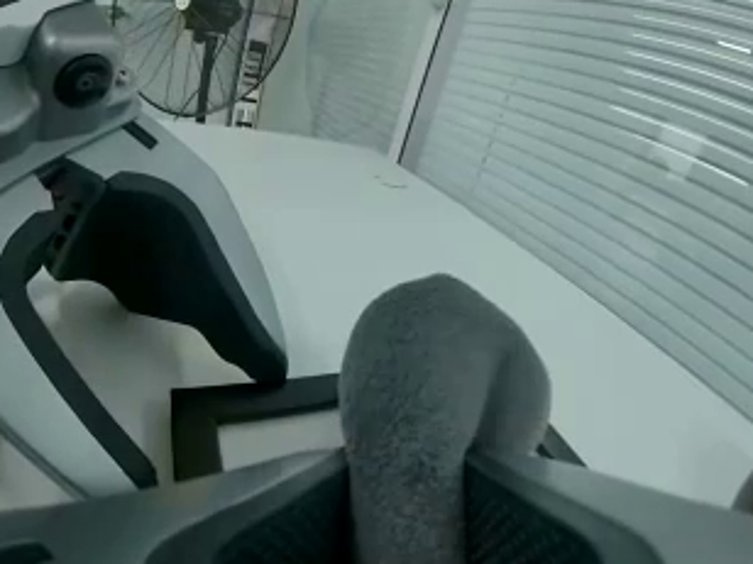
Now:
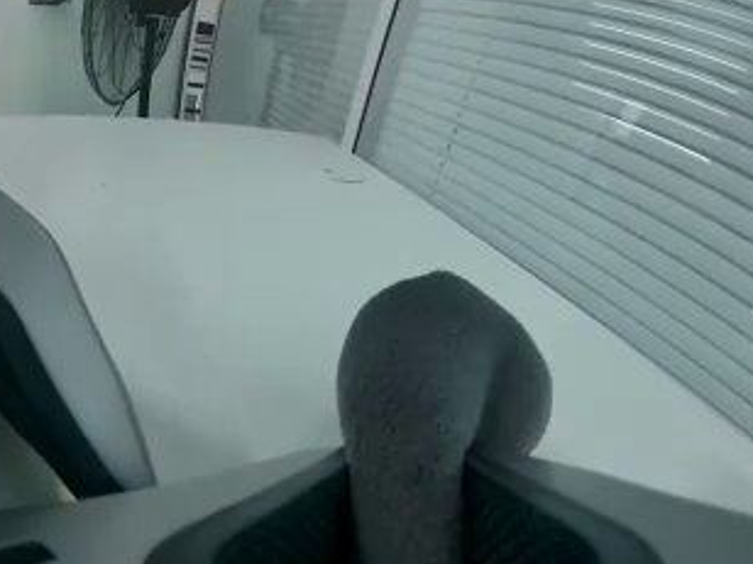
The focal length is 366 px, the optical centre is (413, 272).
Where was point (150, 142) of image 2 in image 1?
[213, 151]
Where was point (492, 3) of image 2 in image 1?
[533, 24]
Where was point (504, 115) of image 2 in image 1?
[545, 131]
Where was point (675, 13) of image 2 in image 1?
[707, 31]
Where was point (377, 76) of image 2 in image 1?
[422, 94]
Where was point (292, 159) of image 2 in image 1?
[343, 171]
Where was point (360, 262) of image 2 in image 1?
[408, 263]
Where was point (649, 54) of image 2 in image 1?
[682, 72]
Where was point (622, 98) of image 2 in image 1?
[657, 114]
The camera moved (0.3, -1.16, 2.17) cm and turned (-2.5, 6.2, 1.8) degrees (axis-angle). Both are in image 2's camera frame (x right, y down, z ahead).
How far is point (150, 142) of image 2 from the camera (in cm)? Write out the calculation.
Same point in image 1: (213, 151)
Lens distortion: too large to triangulate
Depth by eye ≈ 34.8 cm
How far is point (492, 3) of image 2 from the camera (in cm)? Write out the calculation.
Same point in image 1: (533, 24)
Lens distortion: too large to triangulate
Depth by eye ≈ 37.8 cm
